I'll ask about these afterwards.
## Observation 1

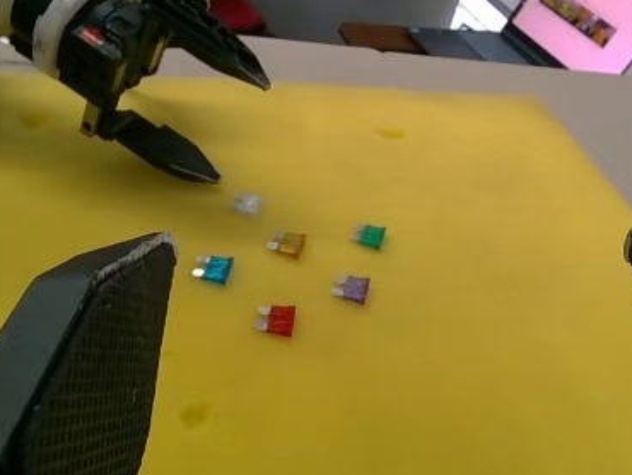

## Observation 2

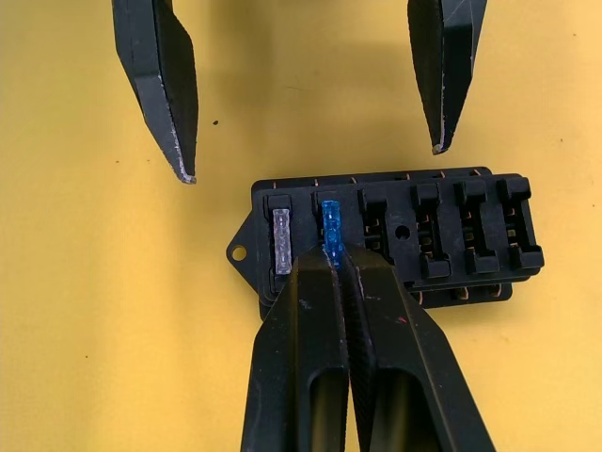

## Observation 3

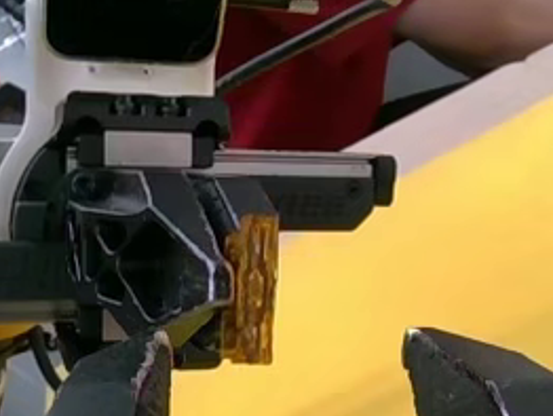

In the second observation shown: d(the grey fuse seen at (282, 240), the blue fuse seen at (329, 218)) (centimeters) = 1.5
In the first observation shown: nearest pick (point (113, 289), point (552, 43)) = point (113, 289)
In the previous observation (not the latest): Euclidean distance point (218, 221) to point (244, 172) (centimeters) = 2.1
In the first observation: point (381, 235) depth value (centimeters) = 39.8
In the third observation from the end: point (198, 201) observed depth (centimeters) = 39.7
